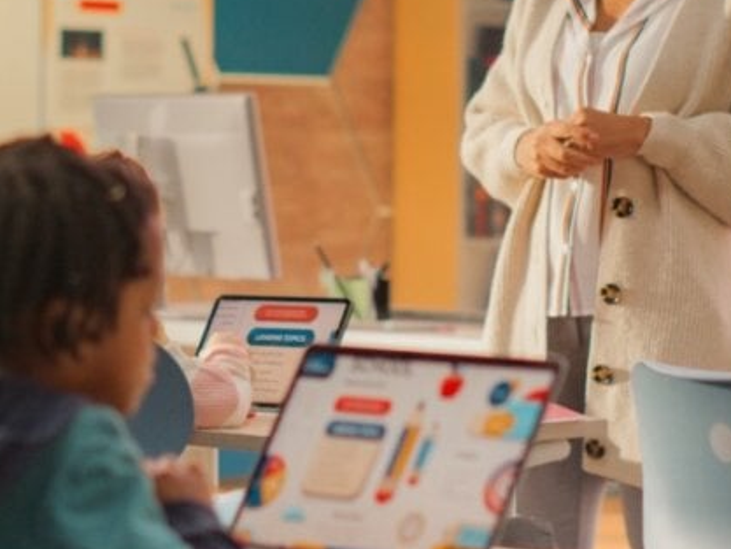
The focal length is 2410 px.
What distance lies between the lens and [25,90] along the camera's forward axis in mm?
7333

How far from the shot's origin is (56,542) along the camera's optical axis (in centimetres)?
178

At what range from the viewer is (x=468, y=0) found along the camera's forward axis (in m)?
8.00

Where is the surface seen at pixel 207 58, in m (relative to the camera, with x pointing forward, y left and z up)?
(7.69, 0.50, 0.69)

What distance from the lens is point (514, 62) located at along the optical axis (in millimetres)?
3726

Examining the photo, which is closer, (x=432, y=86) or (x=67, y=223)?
(x=67, y=223)

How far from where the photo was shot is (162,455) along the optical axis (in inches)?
133

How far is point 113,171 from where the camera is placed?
1962 mm

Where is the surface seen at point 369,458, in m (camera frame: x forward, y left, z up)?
(2.11, 0.00, -0.16)

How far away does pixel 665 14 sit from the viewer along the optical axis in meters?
3.52

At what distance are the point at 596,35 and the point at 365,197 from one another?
4572 mm

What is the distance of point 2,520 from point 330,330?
5.76 ft

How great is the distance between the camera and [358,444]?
2124 mm

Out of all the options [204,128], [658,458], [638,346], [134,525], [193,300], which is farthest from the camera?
[193,300]

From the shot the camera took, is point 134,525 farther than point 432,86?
No

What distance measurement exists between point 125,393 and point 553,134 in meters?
1.54

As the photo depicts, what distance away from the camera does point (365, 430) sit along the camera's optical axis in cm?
212

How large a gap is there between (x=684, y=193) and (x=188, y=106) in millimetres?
1745

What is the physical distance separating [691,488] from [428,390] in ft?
1.97

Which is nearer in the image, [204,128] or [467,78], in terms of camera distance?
[204,128]

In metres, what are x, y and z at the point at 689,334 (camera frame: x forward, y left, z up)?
(3.44, -0.46, -0.09)

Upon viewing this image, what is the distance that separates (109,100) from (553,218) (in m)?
1.84

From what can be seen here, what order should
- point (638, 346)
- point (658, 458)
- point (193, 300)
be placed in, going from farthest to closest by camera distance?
point (193, 300)
point (638, 346)
point (658, 458)
